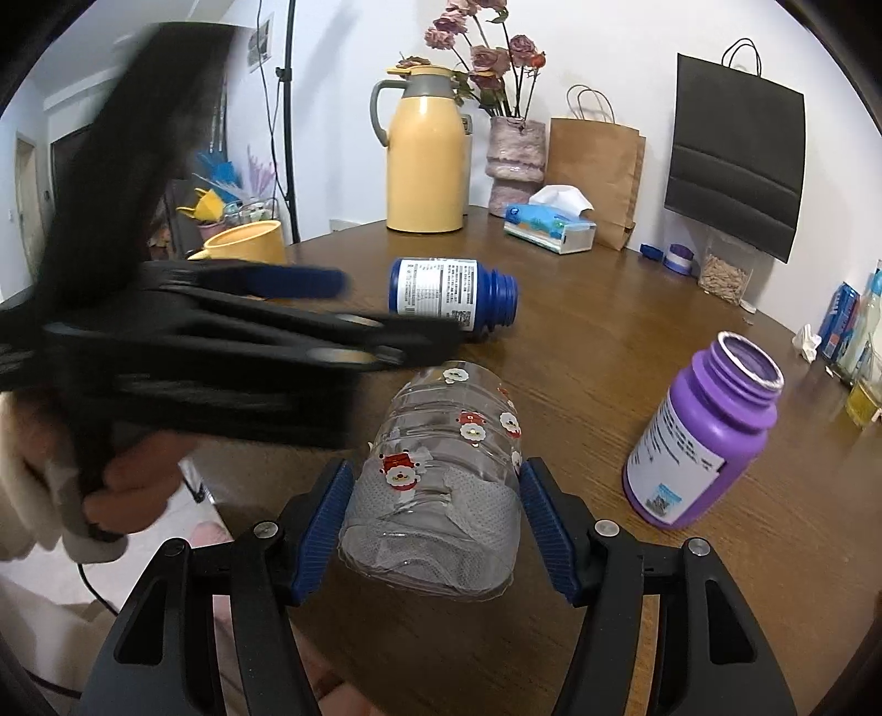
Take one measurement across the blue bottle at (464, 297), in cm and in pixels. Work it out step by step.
Physical size ~ 9.3 cm
Edges: (390, 271), (516, 315)
Size in pixels = sqrt((516 - 390)**2 + (315 - 271)**2) = 133 px
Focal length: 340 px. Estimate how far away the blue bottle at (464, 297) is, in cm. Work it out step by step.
Depth = focal length * physical size / size in pixels = 340 * 9.3 / 133 = 23.8 cm
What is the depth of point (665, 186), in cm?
48.7
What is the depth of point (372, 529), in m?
0.09
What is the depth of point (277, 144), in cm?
135.0
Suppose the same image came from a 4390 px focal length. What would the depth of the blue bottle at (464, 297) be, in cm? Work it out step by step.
Depth = focal length * physical size / size in pixels = 4390 * 9.3 / 133 = 307.0 cm
